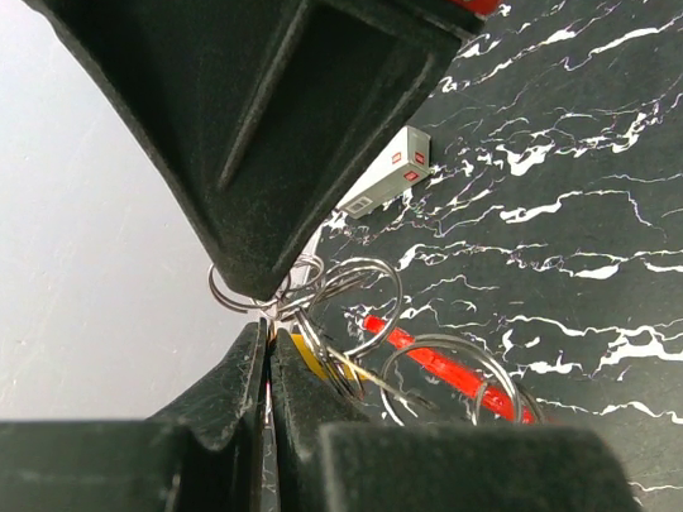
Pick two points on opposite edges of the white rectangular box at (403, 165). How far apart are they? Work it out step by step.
True size ≈ 12.1 cm
Endpoints: (359, 218), (428, 136)
Size in the image = √((428 − 359)² + (218 − 136)²) = 107 px
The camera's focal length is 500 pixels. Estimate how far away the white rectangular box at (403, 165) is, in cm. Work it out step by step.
Distance = focal length × true size / size in the image = 500 × 12.1 / 107 = 56.5 cm
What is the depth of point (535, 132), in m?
0.426
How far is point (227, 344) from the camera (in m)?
0.631
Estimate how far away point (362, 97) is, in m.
0.092
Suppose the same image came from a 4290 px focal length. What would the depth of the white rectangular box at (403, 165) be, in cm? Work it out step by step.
Distance = focal length × true size / size in the image = 4290 × 12.1 / 107 = 485.1 cm
